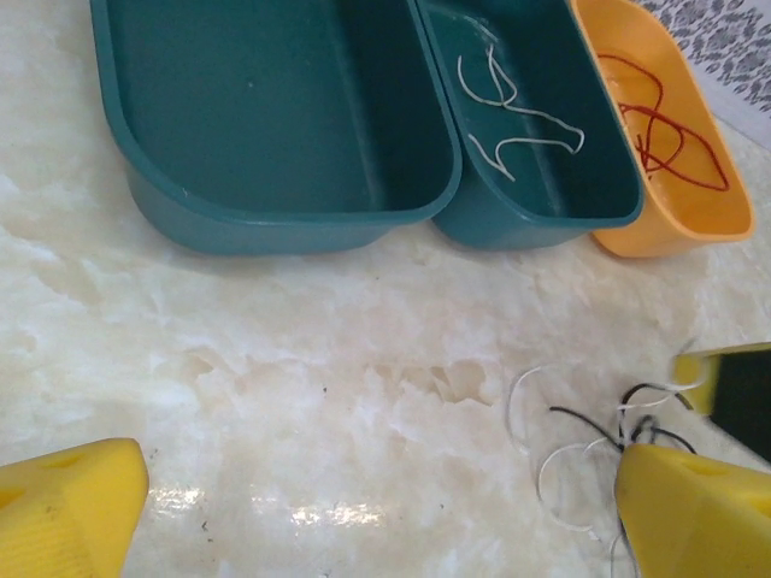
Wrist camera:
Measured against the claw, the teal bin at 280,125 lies left.
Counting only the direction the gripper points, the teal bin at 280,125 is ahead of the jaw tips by 0.22 m.
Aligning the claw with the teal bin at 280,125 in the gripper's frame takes 0.06 m left and 0.04 m up.
